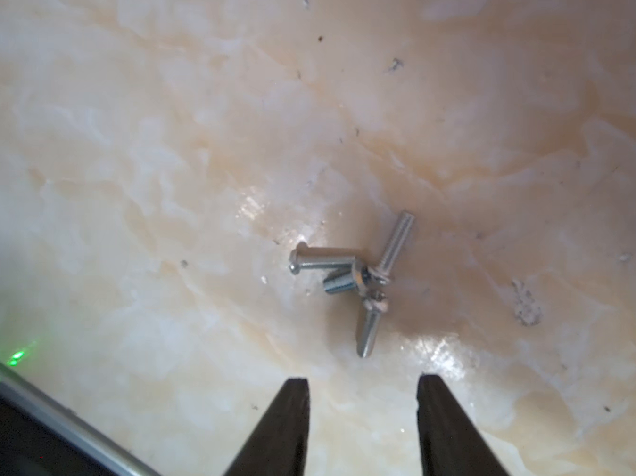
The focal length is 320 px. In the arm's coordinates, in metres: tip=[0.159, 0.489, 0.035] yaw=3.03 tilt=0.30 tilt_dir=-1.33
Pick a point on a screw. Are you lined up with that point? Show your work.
Screw: pixel (376, 300)
Where the gripper would land: (366, 357)
Error right in the image ≈ 0.004 m
Error up in the image ≈ 0.023 m
Image right, in the arm's axes = (cos(yaw), sin(yaw)) = (cos(3.03), sin(3.03)) = (-0.994, 0.111)
Image up, in the arm's axes = (-sin(yaw), cos(yaw)) = (-0.111, -0.994)
Move = error right × image right + error up × image up = 0.004 × (-0.994, 0.111) + 0.023 × (-0.111, -0.994) = (-0.007, -0.022) m
Target = tip + move = (0.159, 0.489) + (-0.007, -0.022) = (0.152, 0.467) m
Length of the move = √((-0.007)² + (-0.022)²) = 0.023 m
Lined up (within 0.02 m)? 0.023 ≥ 0.02, so no
